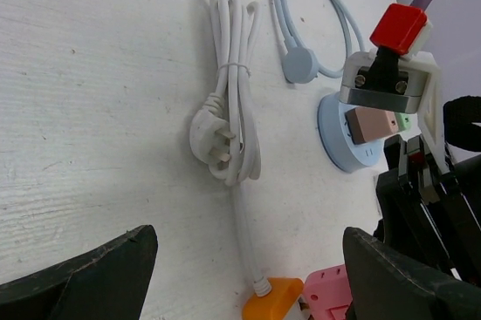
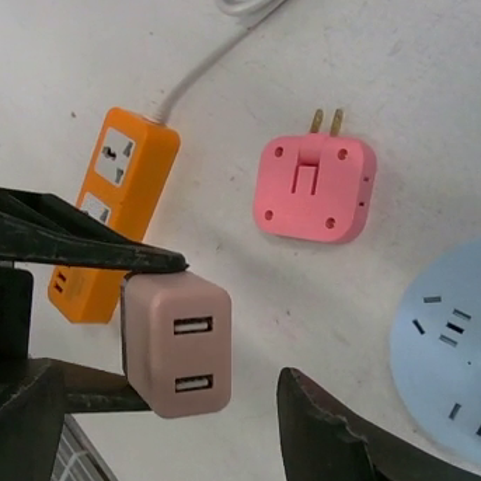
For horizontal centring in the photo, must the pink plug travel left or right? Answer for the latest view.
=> Left
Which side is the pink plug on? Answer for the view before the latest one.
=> Right
